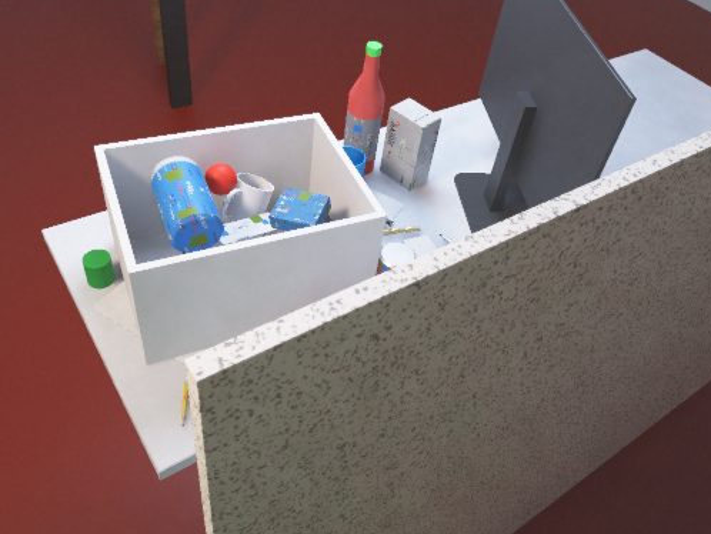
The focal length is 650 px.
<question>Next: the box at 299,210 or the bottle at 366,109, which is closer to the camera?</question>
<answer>box</answer>
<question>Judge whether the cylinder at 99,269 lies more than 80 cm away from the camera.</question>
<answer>yes</answer>
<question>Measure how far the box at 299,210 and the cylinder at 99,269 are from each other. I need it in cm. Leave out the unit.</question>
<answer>35.9</answer>
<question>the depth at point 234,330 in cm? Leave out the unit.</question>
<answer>109.8</answer>
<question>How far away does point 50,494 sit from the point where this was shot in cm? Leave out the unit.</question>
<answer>178.2</answer>
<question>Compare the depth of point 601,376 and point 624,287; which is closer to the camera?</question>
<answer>point 624,287</answer>
